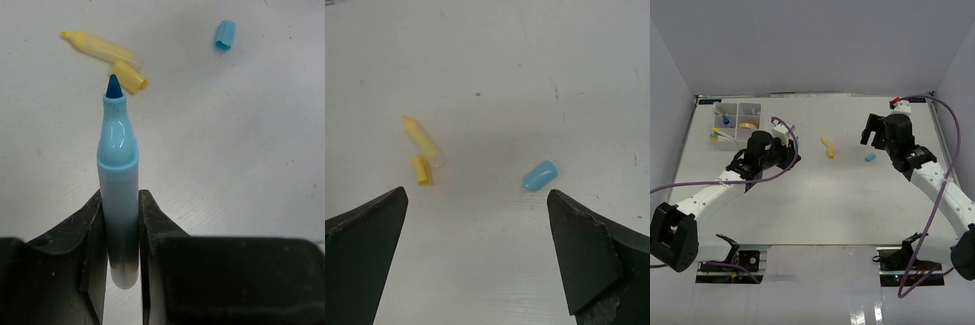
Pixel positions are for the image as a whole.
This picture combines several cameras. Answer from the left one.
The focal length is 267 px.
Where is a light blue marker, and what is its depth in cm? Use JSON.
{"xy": [118, 162], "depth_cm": 8.7}
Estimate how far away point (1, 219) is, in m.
0.264
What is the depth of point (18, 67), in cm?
29.8
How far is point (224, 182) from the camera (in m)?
0.336
